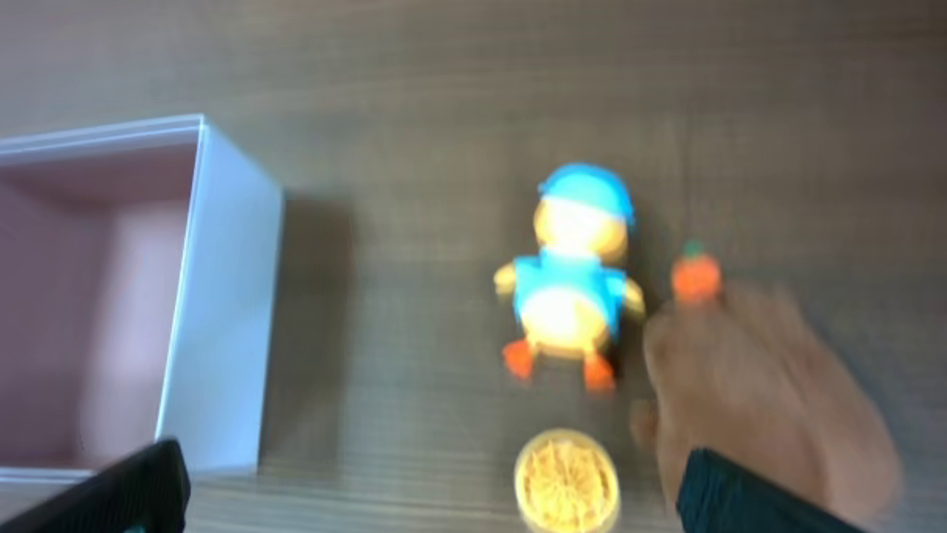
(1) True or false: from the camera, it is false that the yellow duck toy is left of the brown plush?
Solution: false
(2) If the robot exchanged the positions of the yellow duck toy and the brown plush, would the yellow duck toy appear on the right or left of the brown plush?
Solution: right
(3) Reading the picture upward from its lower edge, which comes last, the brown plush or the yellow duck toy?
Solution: the yellow duck toy
